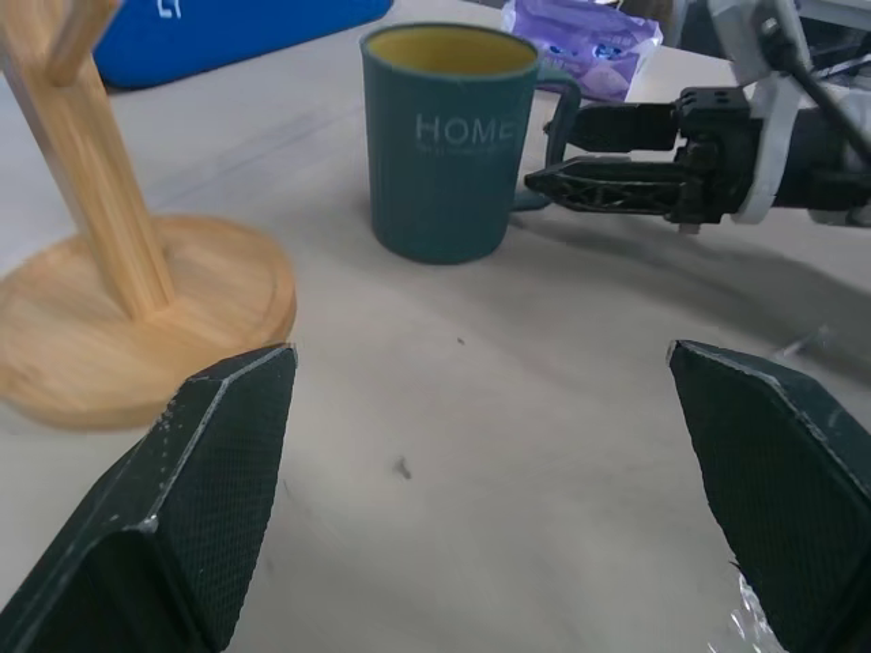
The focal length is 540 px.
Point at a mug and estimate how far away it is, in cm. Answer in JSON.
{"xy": [449, 135], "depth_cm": 21.6}
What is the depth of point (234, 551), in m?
0.072
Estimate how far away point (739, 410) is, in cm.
7.9
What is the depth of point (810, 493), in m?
0.064
